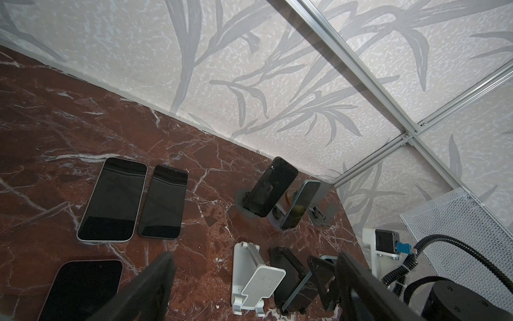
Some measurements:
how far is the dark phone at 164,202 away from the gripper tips 0.326m
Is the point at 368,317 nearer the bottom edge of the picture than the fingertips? yes
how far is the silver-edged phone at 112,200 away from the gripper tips 0.331m
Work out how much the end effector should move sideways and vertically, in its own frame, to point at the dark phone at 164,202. left by 0.181m; down by 0.147m
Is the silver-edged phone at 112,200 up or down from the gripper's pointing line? down
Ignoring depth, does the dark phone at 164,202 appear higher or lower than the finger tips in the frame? higher
